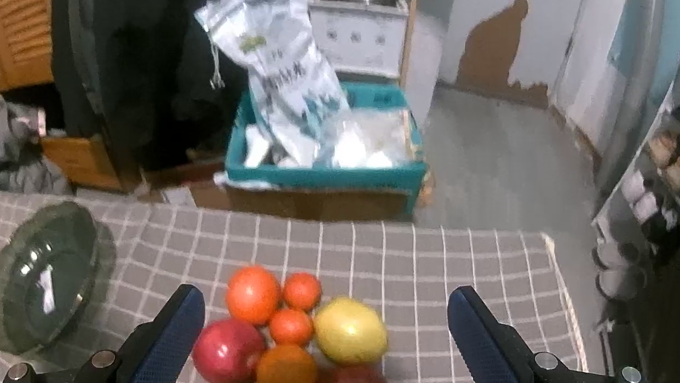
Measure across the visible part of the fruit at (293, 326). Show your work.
Actual span ≈ 4.5 cm
Endpoints: (269, 324), (313, 328)
Span in pixels = √((313 - 269)² + (328 - 324)²) = 44 px
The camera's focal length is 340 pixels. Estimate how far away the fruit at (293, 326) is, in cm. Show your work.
Depth = focal length · actual span / span in pixels = 340 · 4.5 / 44 = 34.8 cm
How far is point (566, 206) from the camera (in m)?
1.043
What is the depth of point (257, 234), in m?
0.423
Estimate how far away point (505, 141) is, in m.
1.299
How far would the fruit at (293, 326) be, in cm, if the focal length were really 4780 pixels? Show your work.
Depth = focal length · actual span / span in pixels = 4780 · 4.5 / 44 = 488.9 cm
